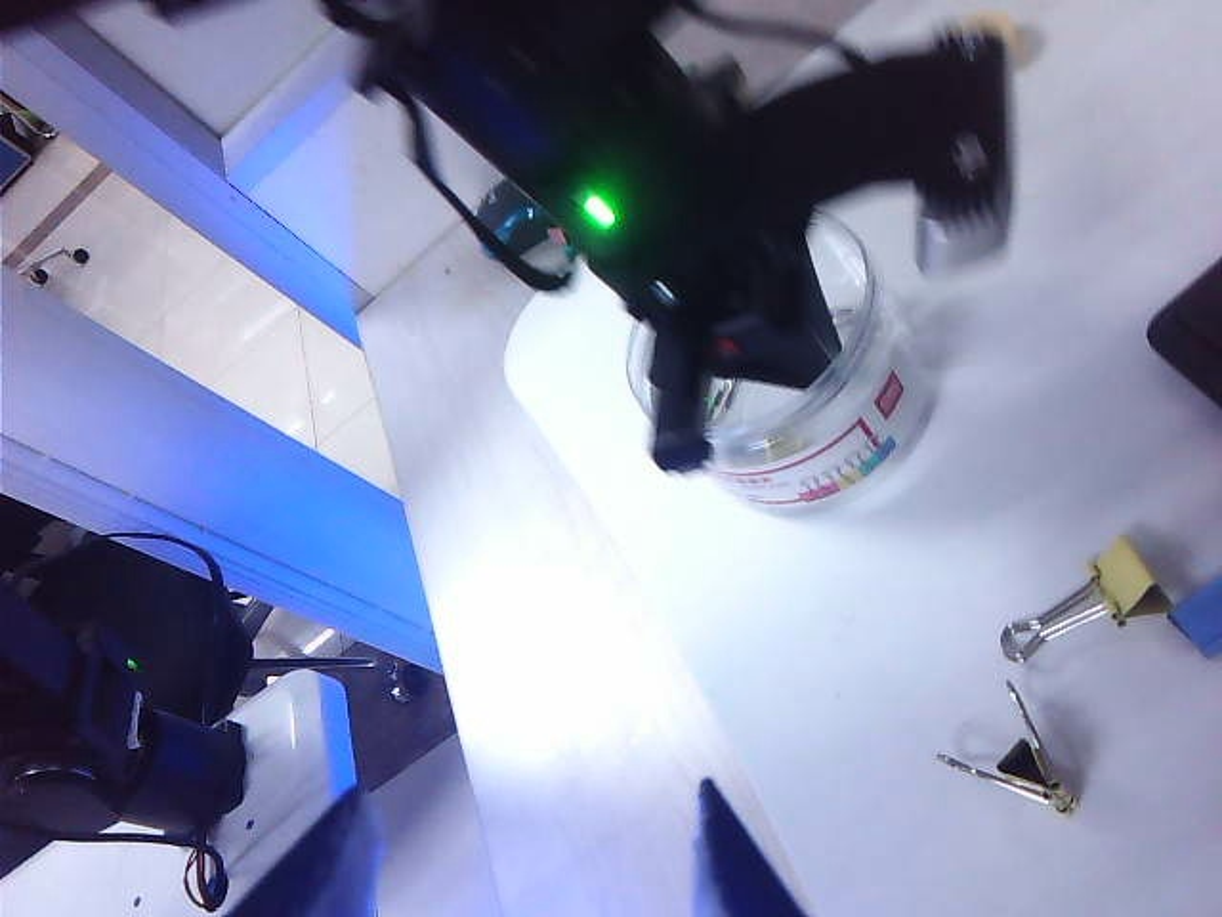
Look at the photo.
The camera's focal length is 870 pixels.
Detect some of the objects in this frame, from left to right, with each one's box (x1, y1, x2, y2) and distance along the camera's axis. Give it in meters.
black binder clip: [938, 682, 1077, 814], 0.237 m
yellow binder clip: [1001, 537, 1172, 663], 0.254 m

